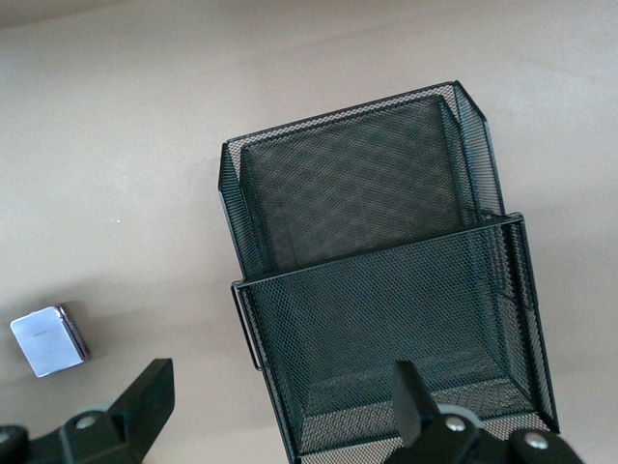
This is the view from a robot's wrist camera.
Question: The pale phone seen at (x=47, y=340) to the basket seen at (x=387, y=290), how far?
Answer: roughly 45.7 centimeters

